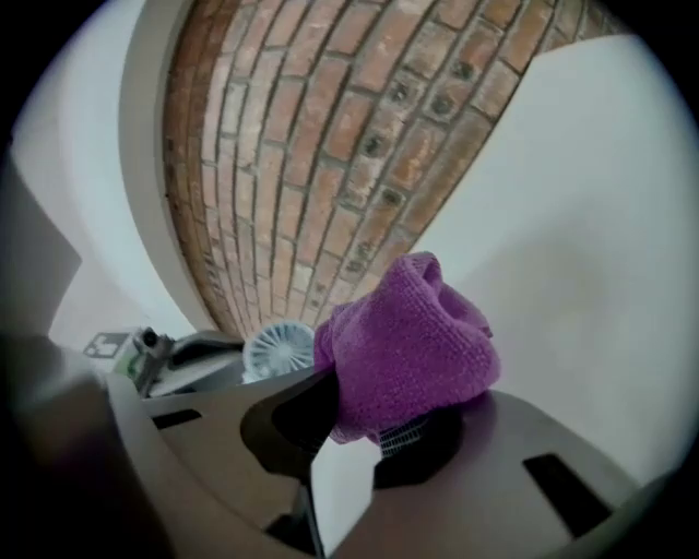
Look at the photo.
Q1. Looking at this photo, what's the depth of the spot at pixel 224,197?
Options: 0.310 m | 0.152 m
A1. 0.310 m

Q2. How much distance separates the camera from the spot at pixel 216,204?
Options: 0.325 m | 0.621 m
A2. 0.325 m

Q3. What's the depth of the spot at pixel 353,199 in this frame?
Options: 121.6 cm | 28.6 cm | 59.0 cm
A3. 28.6 cm

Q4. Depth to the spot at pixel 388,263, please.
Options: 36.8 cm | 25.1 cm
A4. 36.8 cm

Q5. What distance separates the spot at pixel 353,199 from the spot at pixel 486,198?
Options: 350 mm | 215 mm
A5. 215 mm

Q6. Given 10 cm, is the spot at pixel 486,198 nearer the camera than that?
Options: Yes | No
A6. No

